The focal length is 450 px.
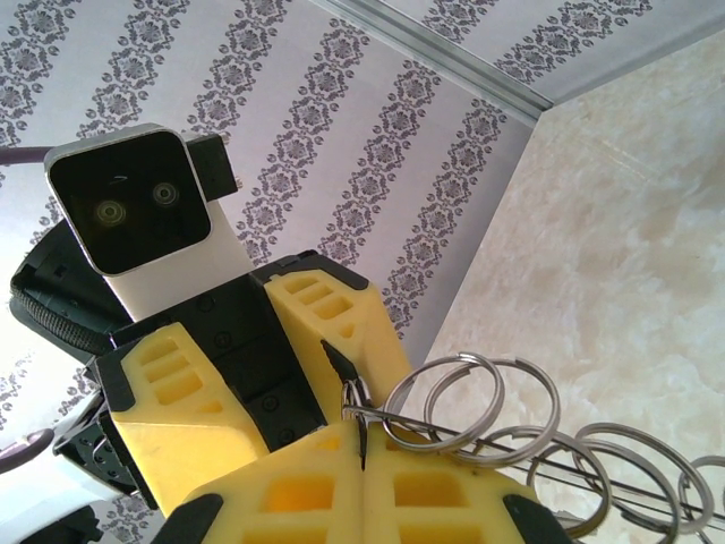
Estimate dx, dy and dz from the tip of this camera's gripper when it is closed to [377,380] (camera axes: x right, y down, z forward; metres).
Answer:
(0.003, -0.010, 0.016)

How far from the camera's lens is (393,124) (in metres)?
0.746

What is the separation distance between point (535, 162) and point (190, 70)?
54.9cm

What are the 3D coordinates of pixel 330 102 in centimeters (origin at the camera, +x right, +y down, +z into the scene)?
(-5.3, -28.5, 72.7)

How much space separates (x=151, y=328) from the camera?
6.10 inches

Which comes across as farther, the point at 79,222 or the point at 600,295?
the point at 600,295

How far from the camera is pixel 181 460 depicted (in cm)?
9.9

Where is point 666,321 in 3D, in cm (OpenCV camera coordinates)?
(23.2, 3.4, 33.7)

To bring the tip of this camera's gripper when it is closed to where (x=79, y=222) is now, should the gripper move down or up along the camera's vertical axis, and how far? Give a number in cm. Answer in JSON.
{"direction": "up", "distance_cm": 5.3}

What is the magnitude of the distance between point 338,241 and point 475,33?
382 millimetres

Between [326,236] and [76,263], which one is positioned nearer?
[76,263]

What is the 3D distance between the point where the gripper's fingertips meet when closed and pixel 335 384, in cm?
3.4

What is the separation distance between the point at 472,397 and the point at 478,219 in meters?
0.342

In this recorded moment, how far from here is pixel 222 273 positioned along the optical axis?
0.568 ft

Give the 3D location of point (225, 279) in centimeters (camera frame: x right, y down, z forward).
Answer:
(-5.3, 0.1, 17.4)

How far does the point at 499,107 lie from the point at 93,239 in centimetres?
75.4

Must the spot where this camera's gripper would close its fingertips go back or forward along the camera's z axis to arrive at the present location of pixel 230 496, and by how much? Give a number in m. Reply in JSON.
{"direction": "back", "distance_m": 0.030}

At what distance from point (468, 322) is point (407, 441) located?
0.594 metres

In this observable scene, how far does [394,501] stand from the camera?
0.206ft

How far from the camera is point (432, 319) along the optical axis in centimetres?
79.3

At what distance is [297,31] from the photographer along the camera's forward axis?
705mm

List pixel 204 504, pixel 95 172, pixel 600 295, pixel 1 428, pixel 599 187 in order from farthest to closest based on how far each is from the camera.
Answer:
pixel 1 428 > pixel 599 187 > pixel 600 295 > pixel 95 172 > pixel 204 504

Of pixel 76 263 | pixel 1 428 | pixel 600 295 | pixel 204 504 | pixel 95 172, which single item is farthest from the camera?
pixel 1 428

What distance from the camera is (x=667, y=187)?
0.394 meters

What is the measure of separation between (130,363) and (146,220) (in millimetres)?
52

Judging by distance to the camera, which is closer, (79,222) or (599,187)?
(79,222)

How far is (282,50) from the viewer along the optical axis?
706mm
